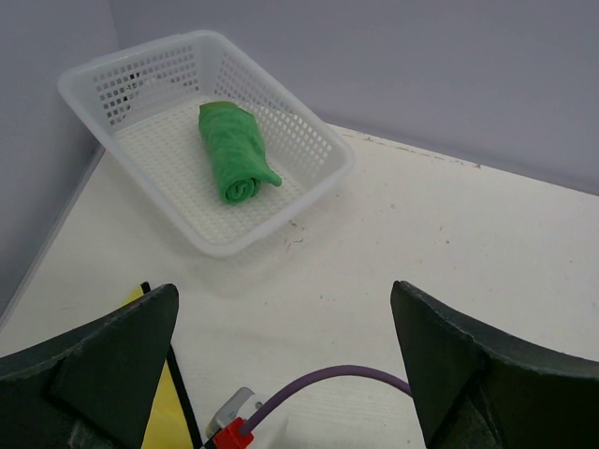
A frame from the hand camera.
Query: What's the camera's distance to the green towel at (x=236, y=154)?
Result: 50.8 centimeters
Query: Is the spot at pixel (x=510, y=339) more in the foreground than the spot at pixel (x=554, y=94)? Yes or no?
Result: Yes
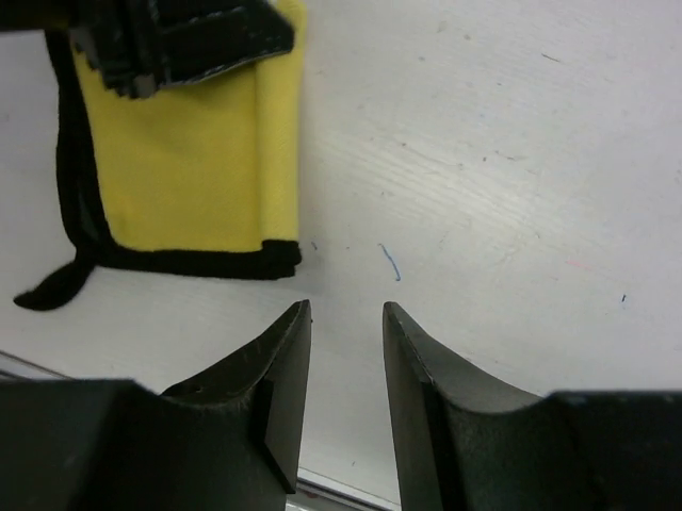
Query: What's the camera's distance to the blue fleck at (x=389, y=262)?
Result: 24.1 centimeters
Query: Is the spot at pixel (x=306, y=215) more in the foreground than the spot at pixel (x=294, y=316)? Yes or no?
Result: No
